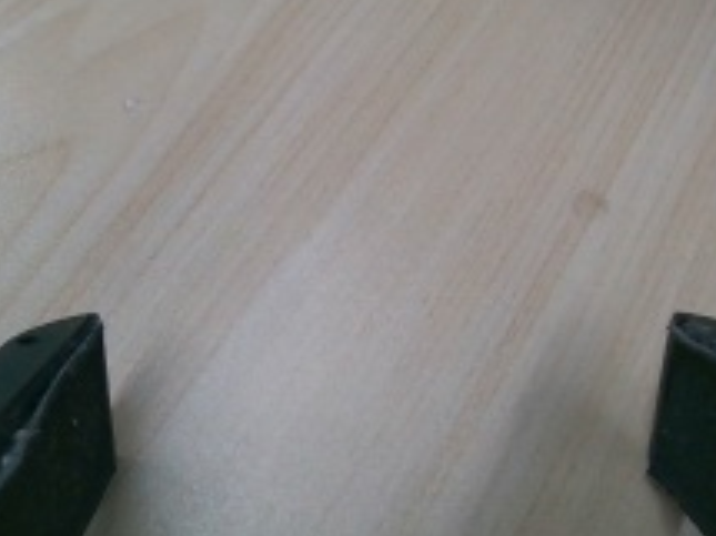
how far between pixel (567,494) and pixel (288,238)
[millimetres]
60 millimetres
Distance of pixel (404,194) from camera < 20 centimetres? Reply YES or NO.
YES
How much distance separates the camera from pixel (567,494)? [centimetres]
10.3 centimetres
